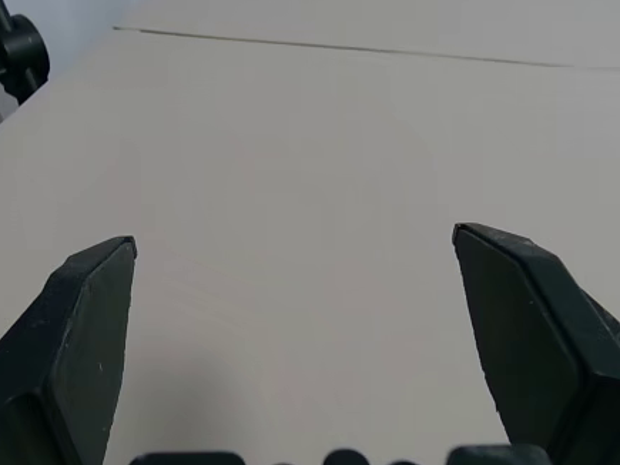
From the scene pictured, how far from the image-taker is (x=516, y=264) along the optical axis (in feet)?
0.335

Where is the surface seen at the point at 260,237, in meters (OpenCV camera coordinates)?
(-0.025, 0.002, 0.279)

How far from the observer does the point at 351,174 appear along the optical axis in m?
0.325

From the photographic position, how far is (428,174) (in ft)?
1.082

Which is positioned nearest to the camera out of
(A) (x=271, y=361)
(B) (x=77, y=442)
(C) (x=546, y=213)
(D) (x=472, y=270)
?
(B) (x=77, y=442)

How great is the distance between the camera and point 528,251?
106mm

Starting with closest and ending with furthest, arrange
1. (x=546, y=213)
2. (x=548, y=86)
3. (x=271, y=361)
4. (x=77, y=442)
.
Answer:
(x=77, y=442) < (x=271, y=361) < (x=546, y=213) < (x=548, y=86)

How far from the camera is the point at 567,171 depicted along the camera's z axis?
345 millimetres

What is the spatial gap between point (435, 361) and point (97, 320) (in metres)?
0.165

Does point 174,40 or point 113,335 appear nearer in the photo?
point 113,335

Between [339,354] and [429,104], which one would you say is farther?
[429,104]

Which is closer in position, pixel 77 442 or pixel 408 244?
pixel 77 442

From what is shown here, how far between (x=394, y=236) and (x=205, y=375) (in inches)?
4.77

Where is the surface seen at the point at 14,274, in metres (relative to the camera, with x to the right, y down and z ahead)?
(-0.134, 0.019, 0.245)

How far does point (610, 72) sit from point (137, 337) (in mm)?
412

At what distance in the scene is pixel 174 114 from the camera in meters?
0.363

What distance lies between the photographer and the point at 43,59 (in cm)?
43.3

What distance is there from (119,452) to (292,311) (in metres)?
0.091

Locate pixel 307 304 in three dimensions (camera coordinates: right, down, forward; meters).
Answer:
(-0.001, 0.031, 0.249)

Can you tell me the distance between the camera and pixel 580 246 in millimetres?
294

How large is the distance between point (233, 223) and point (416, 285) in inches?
3.73

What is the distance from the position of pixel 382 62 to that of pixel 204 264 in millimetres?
256

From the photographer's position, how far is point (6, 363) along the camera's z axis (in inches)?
3.07
